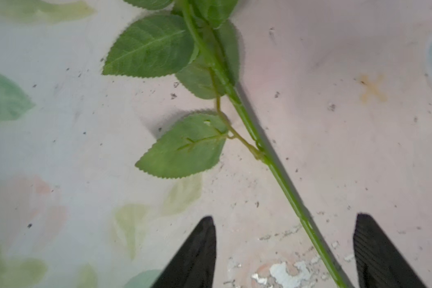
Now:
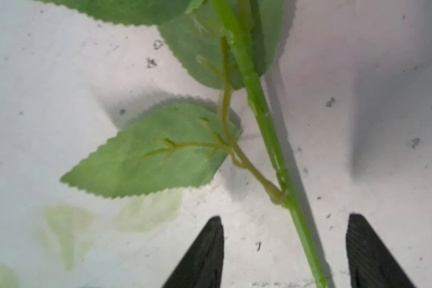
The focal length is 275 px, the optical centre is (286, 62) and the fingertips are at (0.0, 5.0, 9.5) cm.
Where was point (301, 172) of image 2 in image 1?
[271, 143]
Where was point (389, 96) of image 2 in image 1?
[308, 83]
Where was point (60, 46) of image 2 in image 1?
[123, 98]
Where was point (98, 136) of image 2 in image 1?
[147, 147]
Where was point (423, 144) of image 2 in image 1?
[337, 107]
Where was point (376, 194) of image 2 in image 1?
[321, 147]
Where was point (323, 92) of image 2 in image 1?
[271, 90]
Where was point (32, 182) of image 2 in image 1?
[107, 191]
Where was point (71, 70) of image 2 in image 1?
[129, 111]
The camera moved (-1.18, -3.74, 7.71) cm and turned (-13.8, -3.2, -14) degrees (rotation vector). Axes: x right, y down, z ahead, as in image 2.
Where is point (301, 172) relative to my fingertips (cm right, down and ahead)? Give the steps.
Same point in image 1: (271, 143)
Lens distortion: small
With the camera's turn undone = (271, 143) rotated by (13.8, 3.2, 14) degrees = (276, 71)
Disparity in y = 71 − 172 = -101 px
Pixels from centre = 71 − 62 = 9 px
Depth = (focal length × move down − pixels from centre × move ahead) ÷ disparity = (275 × (-3.74) − 9 × 7.71) ÷ (-101) = (-1028.5 − 69.39) ÷ (-101) = -1097.89 ÷ (-101) = 10.9 cm
Right of the camera ≈ 0.6 cm
Down from the camera ≈ 4.0 cm
Offset = (right, down, depth) − fingertips = (0.6, 4.0, 10.9) − (0.0, 5.0, 9.5) = (0.6, -1.0, 1.4) cm
Is that point where the fingertips would close? no
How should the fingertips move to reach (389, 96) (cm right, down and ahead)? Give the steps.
Same point in image 1: (308, 83)
Lens distortion: small
With the camera's turn undone = (308, 83) rotated by (13.8, 3.2, 14) degrees = (326, 24)
Disparity in y = 24 − 96 = -72 px
Pixels from centre = 24 − 62 = -38 px
Depth = (focal length × move down − pixels from centre × move ahead) ÷ disparity = (275 × (-3.74) − (-38) × 7.71) ÷ (-72) = (-1028.5 − (-292.98)) ÷ (-72) = -735.52 ÷ (-72) = 10.2 cm
Right of the camera = (x − centre x) × depth ÷ focal length = (389 − 286) × 10.2 ÷ 275 = 3.8 cm
Down from the camera = (y − centre y) × depth ÷ focal length = (96 − 62) × 10.2 ÷ 275 = 1.3 cm
Offset = (right, down, depth) − fingertips = (3.8, 1.3, 10.2) − (0.0, 5.0, 9.5) = (3.8, -3.7, 0.7) cm
Is that point where the fingertips would close? no
